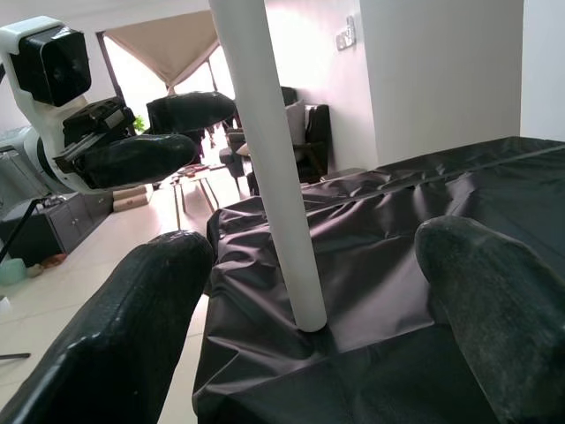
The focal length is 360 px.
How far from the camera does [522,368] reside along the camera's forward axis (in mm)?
62

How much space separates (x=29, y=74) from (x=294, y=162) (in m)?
0.172

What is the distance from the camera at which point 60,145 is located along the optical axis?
0.230 metres

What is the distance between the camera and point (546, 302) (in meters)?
0.060

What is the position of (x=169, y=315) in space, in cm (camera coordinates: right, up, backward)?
(-2.3, -2.3, -7.5)

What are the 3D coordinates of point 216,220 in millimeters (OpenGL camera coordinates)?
(-107, -24, -599)

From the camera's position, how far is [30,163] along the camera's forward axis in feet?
0.922

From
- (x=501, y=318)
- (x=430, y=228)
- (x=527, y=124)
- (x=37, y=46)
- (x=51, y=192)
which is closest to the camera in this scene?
(x=501, y=318)

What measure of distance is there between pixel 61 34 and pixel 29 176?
126 millimetres

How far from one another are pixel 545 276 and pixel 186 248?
0.245 ft

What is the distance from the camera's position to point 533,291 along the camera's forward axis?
62mm

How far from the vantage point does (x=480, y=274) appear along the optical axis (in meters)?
0.073

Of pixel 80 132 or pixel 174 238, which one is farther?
pixel 80 132

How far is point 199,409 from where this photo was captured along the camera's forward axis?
245mm

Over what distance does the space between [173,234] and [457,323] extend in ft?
0.235

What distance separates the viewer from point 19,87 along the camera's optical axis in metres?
0.221

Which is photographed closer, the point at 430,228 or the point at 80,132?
the point at 430,228

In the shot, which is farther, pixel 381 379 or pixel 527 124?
pixel 527 124

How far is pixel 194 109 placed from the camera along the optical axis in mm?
266

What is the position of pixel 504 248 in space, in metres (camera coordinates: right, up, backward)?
(0.046, -0.009, -0.072)

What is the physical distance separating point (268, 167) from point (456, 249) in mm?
175

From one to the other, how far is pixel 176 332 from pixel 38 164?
0.880ft

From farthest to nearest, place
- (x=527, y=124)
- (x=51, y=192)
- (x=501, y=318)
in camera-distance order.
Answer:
(x=527, y=124), (x=51, y=192), (x=501, y=318)
